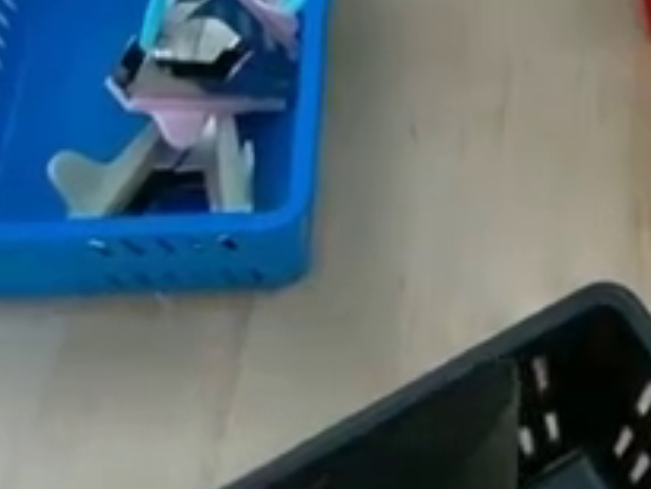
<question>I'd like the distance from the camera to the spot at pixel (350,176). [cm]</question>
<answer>Looks like 29.2 cm.</answer>
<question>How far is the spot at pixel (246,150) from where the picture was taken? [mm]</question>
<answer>268 mm.</answer>
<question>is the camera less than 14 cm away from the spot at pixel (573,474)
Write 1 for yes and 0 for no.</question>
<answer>0</answer>
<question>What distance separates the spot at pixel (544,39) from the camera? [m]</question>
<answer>Roughly 0.302 m from the viewpoint.</answer>
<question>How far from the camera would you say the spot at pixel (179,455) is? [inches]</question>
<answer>Close to 10.4 in.</answer>
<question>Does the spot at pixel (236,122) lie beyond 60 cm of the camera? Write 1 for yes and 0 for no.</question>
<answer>0</answer>
